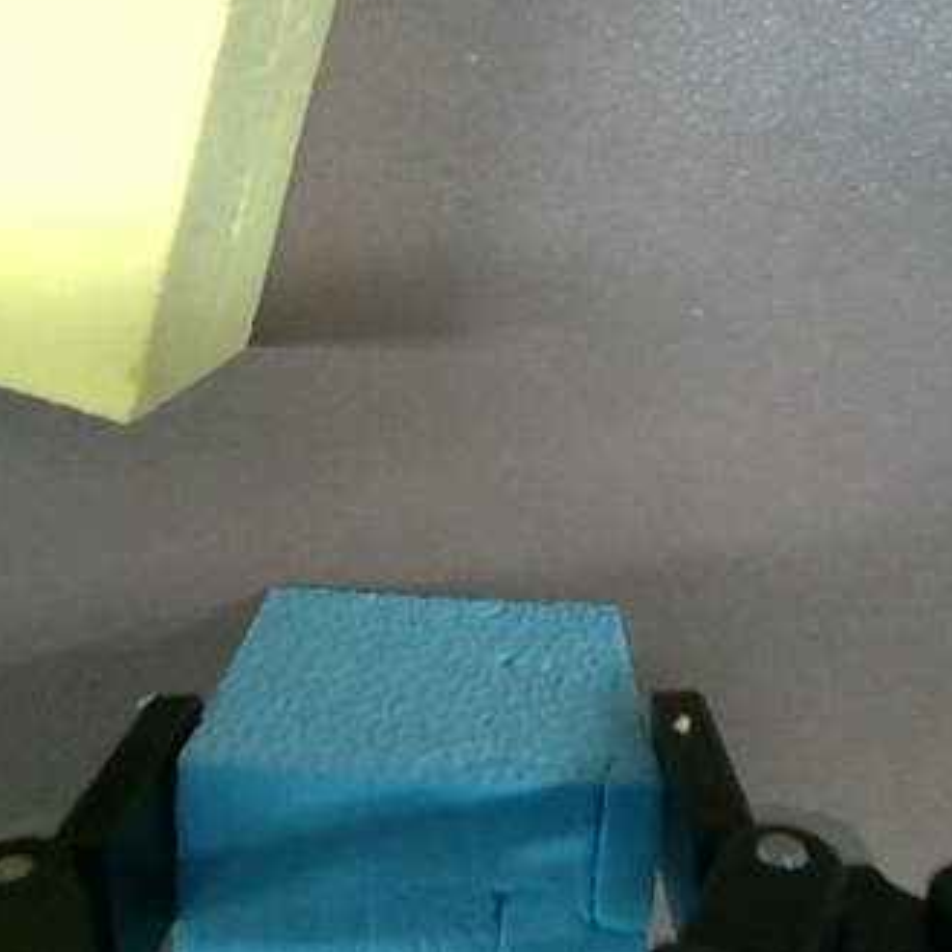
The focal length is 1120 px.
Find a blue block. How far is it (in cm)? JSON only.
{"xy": [421, 791], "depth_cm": 13.2}
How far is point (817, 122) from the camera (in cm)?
17.8
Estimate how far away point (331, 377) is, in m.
0.183
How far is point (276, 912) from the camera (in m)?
0.132
